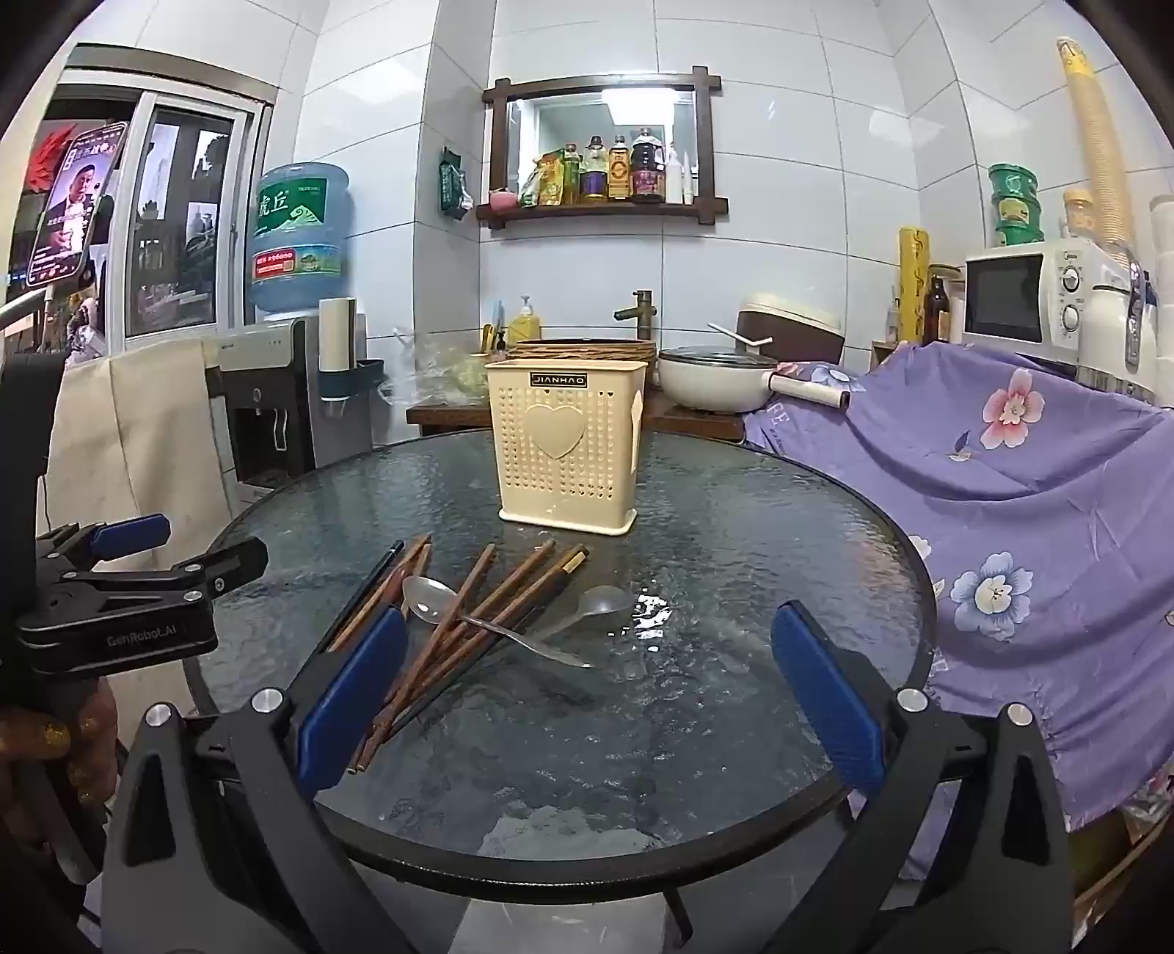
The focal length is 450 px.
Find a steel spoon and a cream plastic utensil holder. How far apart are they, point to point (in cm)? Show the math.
Steel spoon: at (430, 597), depth ≈ 29.9 cm
Cream plastic utensil holder: at (564, 419), depth ≈ 39.7 cm
Offset in the image plane ≈ 16.4 cm
Depth offset = 39.7 - 29.9 = 9.8 cm
Distance = √(offset in the image plane² + depth offset²) = √(16.4² + 9.8²) = 19.1 cm
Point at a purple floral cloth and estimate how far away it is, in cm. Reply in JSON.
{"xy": [952, 448], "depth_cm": 64.5}
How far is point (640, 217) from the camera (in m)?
1.22
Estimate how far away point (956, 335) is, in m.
0.81
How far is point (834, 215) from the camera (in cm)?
108.9
